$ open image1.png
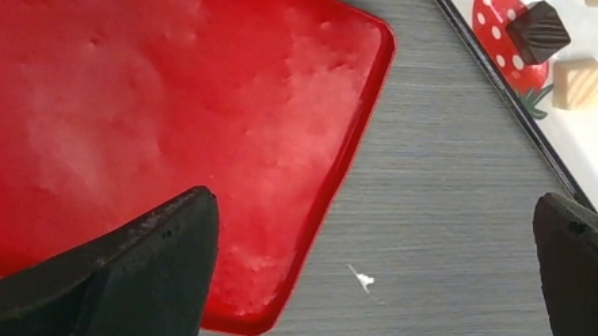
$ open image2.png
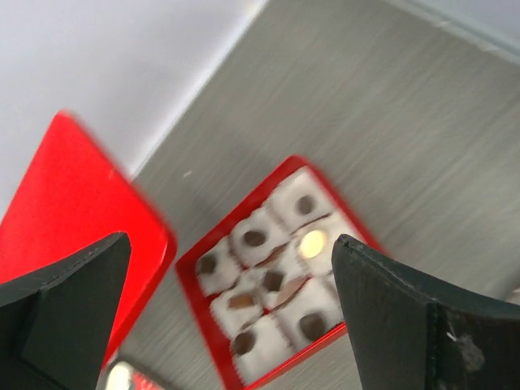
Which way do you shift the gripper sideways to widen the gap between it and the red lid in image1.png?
right
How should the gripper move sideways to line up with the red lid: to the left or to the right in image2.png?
left
